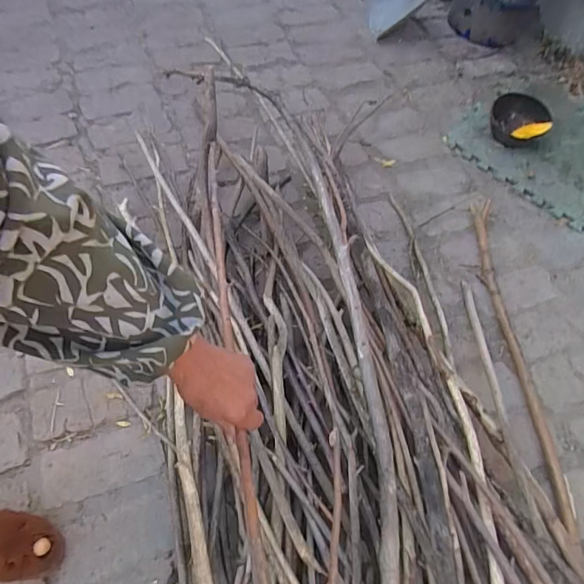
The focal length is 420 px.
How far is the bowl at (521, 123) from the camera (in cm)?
131.6
